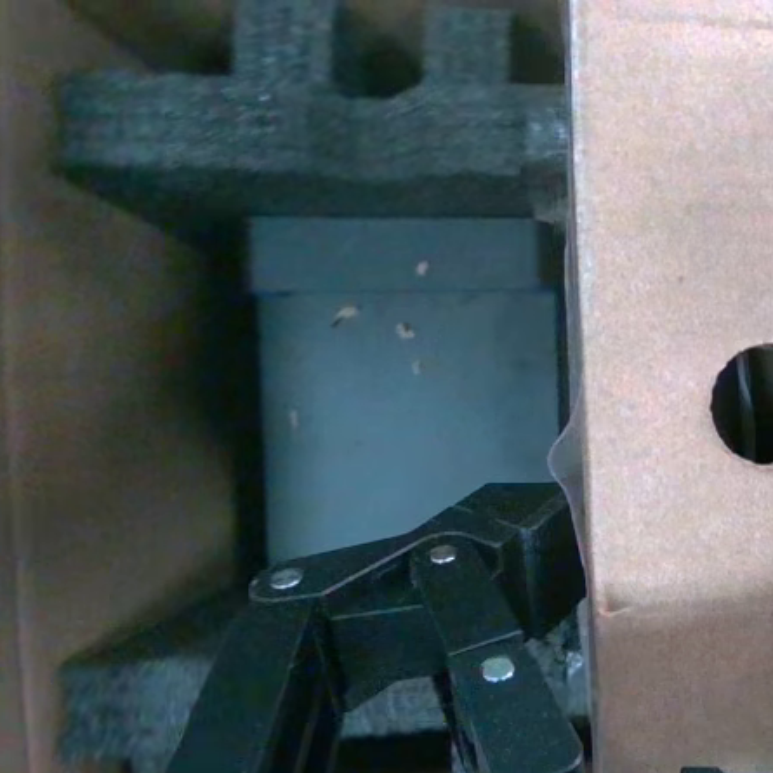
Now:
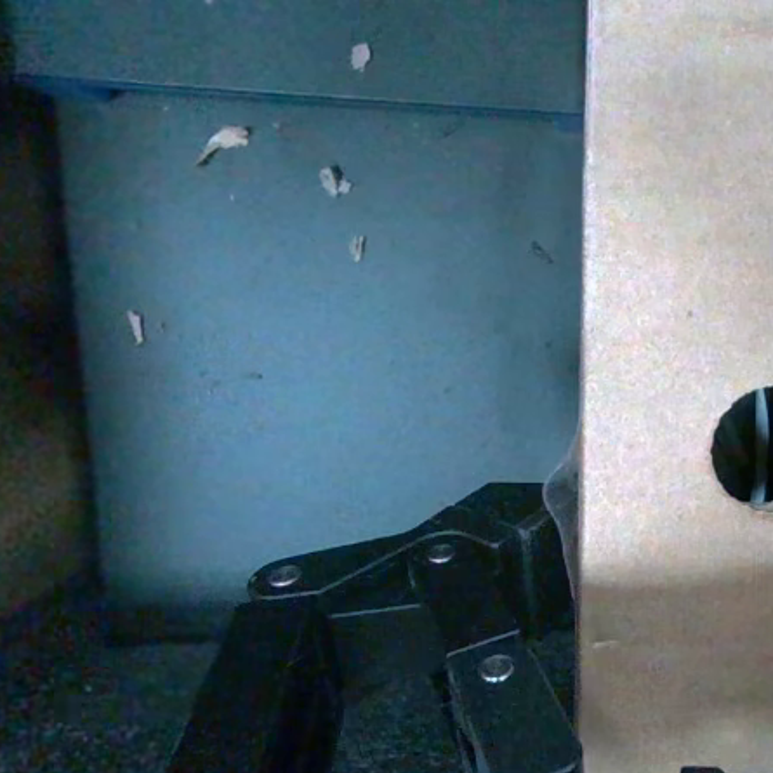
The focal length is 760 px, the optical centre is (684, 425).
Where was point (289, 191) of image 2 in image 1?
[379, 338]
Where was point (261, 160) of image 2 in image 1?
[365, 323]
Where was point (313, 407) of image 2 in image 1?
[390, 459]
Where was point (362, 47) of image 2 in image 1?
[423, 263]
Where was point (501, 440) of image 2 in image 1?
[499, 475]
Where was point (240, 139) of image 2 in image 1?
[354, 312]
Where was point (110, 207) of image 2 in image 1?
[282, 352]
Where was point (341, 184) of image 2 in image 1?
[408, 333]
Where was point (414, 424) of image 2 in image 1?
[448, 467]
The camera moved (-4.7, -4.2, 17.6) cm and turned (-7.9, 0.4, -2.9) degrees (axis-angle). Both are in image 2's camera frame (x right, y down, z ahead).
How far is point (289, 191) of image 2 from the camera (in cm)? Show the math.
Match in image 1: (379, 338)
Lens distortion: small
With the camera's turn undone = (379, 338) rotated by (7.9, -0.4, 2.9) degrees = (372, 213)
Parallax in x = 372 − 289 = 83 px
Pixels from centre = 372 − 684 = -312 px
Depth = (focal length × move right − pixels from centre × move ahead) / parallax = (760 × (-4.7) − (-312) × 17.6) / 83 = (-3572 − (-5491.2)) / 83 = 1919.2 / 83 = 23.1 cm
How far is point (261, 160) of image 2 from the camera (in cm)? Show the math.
Match in image 1: (365, 323)
Lens distortion: small
With the camera's turn undone = (365, 323) rotated by (7.9, -0.4, 2.9) degrees = (357, 196)
Parallax in x = 357 − 261 = 96 px
Pixels from centre = 357 − 684 = -327 px
Depth = (focal length × move right − pixels from centre × move ahead) / parallax = (760 × (-4.7) − (-327) × 17.6) / 96 = (-3572 − (-5755.2)) / 96 = 2183.2 / 96 = 22.7 cm
